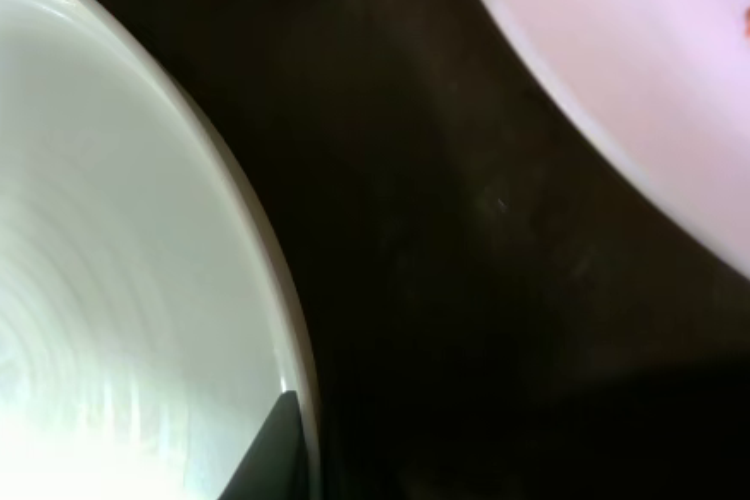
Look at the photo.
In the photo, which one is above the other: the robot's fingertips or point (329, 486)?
The robot's fingertips appear above point (329, 486) in the photo.
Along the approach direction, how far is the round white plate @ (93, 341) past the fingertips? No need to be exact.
Along the tool axis, the round white plate @ (93, 341) sits beyond the tool tip by 3 centimetres.
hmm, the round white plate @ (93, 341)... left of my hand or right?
In this image, the round white plate @ (93, 341) sits on the gripper's left.
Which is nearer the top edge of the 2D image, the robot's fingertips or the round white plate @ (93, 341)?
The round white plate @ (93, 341) is nearer the top of the 2D image than the robot's fingertips.
